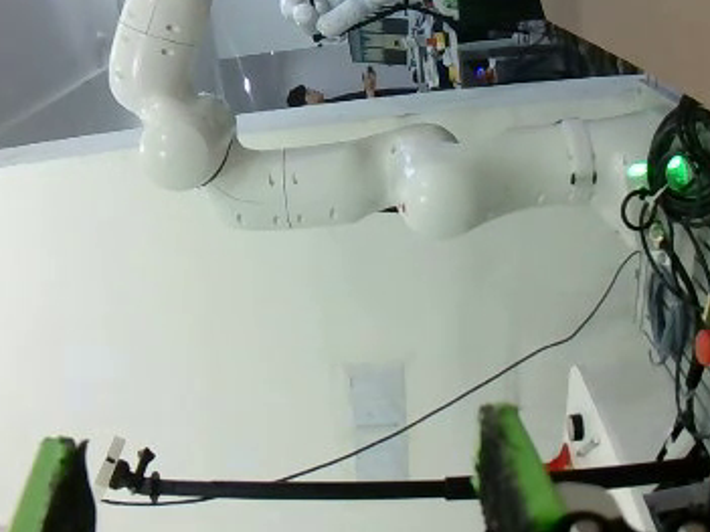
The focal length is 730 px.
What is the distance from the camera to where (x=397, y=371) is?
7.244 feet

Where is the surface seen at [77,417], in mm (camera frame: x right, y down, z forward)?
(-894, 504, 2221)

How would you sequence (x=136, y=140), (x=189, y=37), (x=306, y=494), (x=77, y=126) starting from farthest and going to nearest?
(x=77, y=126) → (x=136, y=140) → (x=189, y=37) → (x=306, y=494)

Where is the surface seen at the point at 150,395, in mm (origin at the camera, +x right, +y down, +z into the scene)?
(-635, 412, 2200)

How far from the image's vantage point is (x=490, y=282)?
82.27 inches

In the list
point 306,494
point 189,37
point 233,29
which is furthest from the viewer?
point 233,29

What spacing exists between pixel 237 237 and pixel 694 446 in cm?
139.2

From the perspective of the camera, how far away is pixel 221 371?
2.174m

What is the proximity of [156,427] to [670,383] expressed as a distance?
5.444 feet

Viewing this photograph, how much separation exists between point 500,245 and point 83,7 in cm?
227.9

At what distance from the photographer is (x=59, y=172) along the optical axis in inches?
74.26

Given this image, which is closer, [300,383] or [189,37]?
[189,37]

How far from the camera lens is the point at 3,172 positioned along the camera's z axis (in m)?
1.873

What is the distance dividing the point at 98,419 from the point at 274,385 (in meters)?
0.598

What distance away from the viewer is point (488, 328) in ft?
7.073

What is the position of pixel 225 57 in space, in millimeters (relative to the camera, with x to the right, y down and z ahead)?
(-918, -1495, 5019)

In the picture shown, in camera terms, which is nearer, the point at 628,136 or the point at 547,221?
the point at 628,136

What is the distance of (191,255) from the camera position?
79.02 inches

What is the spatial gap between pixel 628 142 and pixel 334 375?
1.455m

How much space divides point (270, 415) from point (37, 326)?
0.778 metres

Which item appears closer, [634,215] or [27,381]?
[634,215]

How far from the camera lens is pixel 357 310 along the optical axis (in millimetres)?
2109

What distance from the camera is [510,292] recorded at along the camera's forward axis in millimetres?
2106
